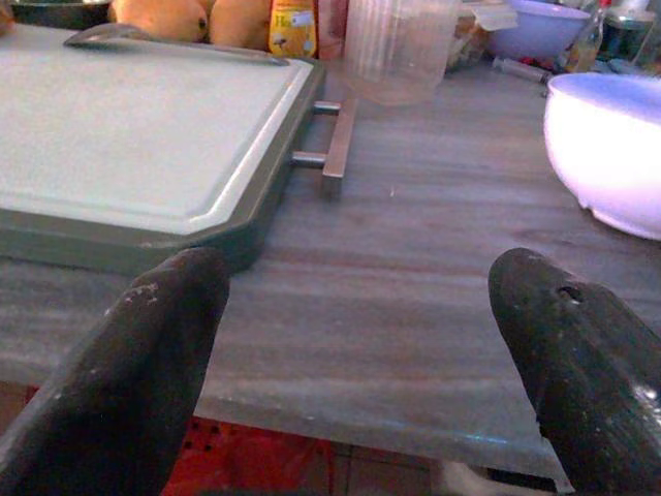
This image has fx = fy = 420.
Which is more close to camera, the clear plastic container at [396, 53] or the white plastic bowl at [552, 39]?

The clear plastic container

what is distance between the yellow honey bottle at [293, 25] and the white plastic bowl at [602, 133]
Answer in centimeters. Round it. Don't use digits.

Thirty centimetres

